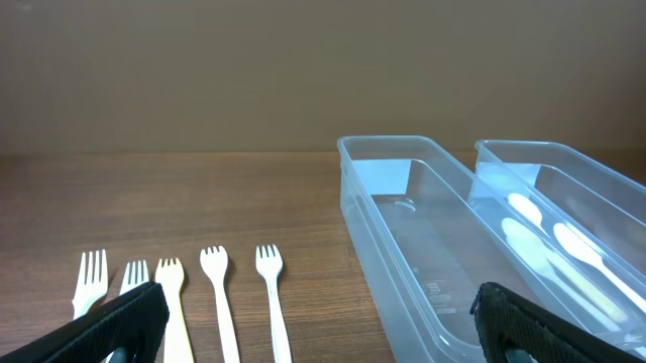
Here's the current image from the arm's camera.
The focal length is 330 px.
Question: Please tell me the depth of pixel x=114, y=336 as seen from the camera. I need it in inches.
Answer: Approximately 2.9 in

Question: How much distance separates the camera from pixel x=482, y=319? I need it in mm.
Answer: Approximately 92 mm

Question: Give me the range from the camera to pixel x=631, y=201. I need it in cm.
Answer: Approximately 35.2 cm

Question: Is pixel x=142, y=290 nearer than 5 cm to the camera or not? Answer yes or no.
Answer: No

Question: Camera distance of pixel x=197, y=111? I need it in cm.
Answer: Approximately 57.6 cm

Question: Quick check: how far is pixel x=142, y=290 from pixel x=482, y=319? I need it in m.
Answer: Approximately 0.093 m

